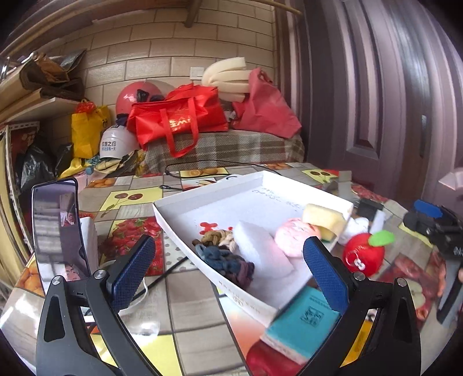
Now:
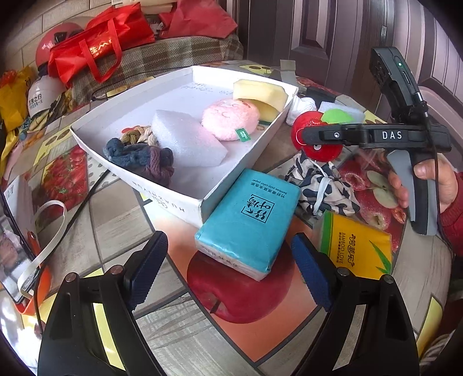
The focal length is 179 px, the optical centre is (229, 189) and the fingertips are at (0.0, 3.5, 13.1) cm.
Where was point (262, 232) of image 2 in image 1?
[313, 333]
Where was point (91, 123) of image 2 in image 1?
[171, 205]
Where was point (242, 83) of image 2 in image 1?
[311, 209]
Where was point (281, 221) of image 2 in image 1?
[327, 326]
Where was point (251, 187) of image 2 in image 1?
[309, 300]
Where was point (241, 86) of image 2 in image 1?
[310, 212]
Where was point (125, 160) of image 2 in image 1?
[218, 265]
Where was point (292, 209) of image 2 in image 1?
[335, 319]
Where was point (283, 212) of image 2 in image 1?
[329, 321]
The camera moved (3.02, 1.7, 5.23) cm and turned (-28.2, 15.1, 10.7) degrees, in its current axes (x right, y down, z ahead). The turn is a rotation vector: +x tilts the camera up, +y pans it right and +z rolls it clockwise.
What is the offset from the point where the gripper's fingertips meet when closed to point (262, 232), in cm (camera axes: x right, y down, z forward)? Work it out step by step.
Same point in image 1: (313, 333)
Lens distortion: too large to triangulate
Depth: about 10.6 cm
Right of the camera: about 2.1 cm
Down from the camera: about 2.6 cm
From the fingertips = (right, down, depth) - fingertips = (2.1, 2.6, 10.6) - (0.0, 3.5, 13.1) = (2.1, -0.9, -2.5) cm
Between the fingers? maybe
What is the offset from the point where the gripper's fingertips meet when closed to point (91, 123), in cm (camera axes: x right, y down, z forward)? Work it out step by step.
Same point in image 1: (171, 205)
Lens distortion: too large to triangulate
Depth: about 19.3 cm
Right of the camera: about -20.5 cm
Down from the camera: about -9.8 cm
From the fingertips = (right, down, depth) - fingertips = (-20.5, -9.8, 19.3) - (0.0, 3.5, 13.1) = (-20.5, -13.3, 6.2) cm
Between the fingers? no
